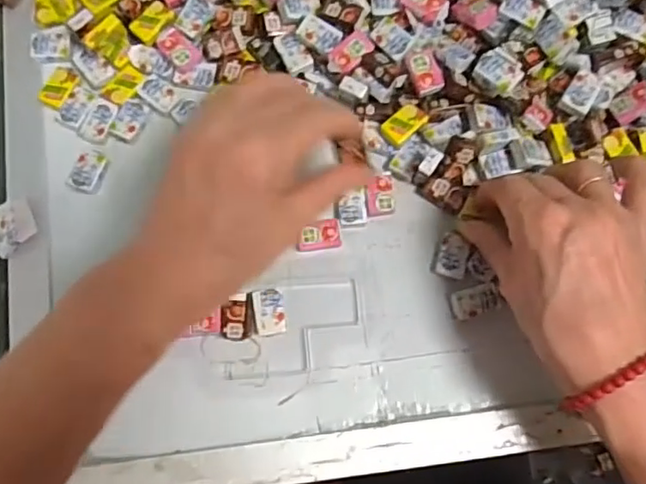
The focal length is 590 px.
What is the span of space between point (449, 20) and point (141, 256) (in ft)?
0.819

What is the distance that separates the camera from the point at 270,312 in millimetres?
342

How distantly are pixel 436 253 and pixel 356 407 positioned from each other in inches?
3.97

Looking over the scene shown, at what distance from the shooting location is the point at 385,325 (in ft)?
1.143

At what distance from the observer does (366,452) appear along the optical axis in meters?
0.332

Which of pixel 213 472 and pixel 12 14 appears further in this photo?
pixel 12 14

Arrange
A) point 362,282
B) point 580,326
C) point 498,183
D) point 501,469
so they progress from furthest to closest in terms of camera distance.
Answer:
1. point 501,469
2. point 362,282
3. point 498,183
4. point 580,326

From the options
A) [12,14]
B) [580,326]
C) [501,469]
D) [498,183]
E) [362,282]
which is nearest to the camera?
[580,326]

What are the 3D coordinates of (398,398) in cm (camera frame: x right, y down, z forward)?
(4.3, 9.0, 33.9)

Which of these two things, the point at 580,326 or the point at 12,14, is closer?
the point at 580,326

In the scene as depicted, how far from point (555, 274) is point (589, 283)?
0.016 m

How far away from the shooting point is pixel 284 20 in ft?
1.213

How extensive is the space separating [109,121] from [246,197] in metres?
0.170

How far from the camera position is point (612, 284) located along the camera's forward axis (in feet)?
0.876

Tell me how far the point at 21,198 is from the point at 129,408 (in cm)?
14.5

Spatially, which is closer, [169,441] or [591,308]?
[591,308]

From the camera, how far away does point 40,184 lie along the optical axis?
36.5 cm

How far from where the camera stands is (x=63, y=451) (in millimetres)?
228

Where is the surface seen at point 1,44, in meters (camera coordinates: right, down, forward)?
(-0.214, -0.131, 0.390)

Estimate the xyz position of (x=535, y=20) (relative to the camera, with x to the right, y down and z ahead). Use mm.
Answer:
(128, -134, 353)

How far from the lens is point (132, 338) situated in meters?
0.238

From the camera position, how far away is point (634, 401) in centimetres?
24.8
